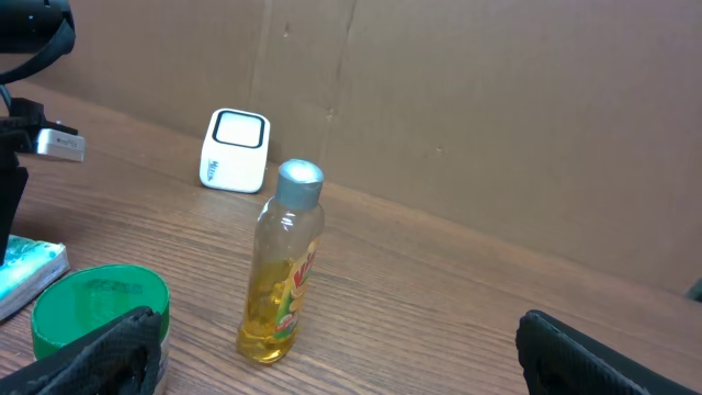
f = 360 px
how far ahead along the gripper direction is the yellow bottle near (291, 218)
[1] 10 centimetres
[2] 14 centimetres
2
Is the yellow bottle sitting left or right of the fingertips?
[1] left
[2] right
1
